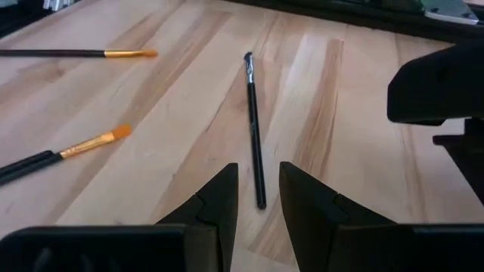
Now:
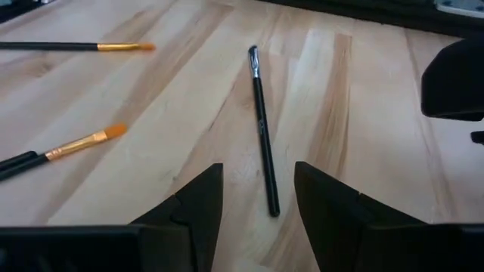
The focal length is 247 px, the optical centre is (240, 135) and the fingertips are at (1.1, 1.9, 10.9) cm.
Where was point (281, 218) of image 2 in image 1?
[267, 211]
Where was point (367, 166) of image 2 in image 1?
[348, 165]
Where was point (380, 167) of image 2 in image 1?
[359, 166]
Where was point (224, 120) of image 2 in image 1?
[220, 122]
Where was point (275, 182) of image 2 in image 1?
[263, 178]
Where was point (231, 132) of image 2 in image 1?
[226, 133]
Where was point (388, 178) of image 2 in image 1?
[366, 176]
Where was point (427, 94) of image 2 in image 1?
[392, 102]
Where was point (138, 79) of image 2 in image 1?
[141, 84]
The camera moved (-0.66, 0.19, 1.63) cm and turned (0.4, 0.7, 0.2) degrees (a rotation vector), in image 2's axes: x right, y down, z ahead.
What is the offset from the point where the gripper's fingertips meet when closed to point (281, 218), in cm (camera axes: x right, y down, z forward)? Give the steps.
In image 1: (267, 211)
Lens distortion: small
Without the rotation = (267, 211) rotated by (-0.4, -0.7, -0.2) degrees = (264, 213)
Parallax in x = 264 − 281 = -17 px
Pixels from centre = 264 − 240 = 24 px
Depth = (focal length × move right − pixels from centre × move ahead) / parallax = (247 × (-0.66) − 24 × 1.63) / (-17) = (-163.02 − 39.12) / (-17) = -202.14 / (-17) = 11.9 cm
Right of the camera = (x − centre x) × depth / focal length = (281 − 240) × 11.9 / 247 = 2.0 cm
Down from the camera = (y − centre y) × depth / focal length = (218 − 135) × 11.9 / 247 = 4.0 cm
Offset = (right, down, depth) − fingertips = (2.0, 4.0, 11.9) − (1.1, 1.9, 10.9) = (0.9, 2.1, 1.0) cm
Between the fingers? no
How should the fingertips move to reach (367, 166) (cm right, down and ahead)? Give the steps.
In image 1: (348, 165)
Lens distortion: small
Without the rotation = (348, 165) rotated by (-0.4, -0.7, -0.2) degrees = (345, 166)
Parallax in x = 345 − 367 = -22 px
Pixels from centre = 345 − 240 = 105 px
Depth = (focal length × move right − pixels from centre × move ahead) / parallax = (247 × (-0.66) − 105 × 1.63) / (-22) = (-163.02 − 171.15) / (-22) = -334.17 / (-22) = 15.2 cm
Right of the camera = (x − centre x) × depth / focal length = (367 − 240) × 15.2 / 247 = 7.8 cm
Down from the camera = (y − centre y) × depth / focal length = (166 − 135) × 15.2 / 247 = 1.9 cm
Offset = (right, down, depth) − fingertips = (7.8, 1.9, 15.2) − (1.1, 1.9, 10.9) = (6.7, 0.0, 4.3) cm
Between the fingers? no
